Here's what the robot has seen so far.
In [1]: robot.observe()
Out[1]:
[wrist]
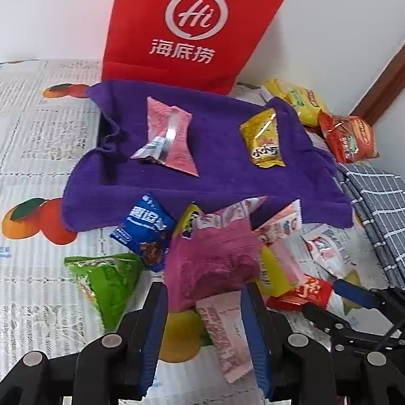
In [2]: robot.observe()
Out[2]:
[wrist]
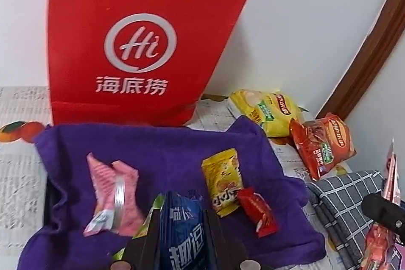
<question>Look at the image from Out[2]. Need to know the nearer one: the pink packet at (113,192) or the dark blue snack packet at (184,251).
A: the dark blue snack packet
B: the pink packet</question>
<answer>A</answer>
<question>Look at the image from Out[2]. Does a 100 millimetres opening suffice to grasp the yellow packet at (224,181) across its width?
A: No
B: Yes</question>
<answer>B</answer>
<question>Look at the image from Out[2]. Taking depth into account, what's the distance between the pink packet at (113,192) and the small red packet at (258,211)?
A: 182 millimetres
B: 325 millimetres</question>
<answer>A</answer>
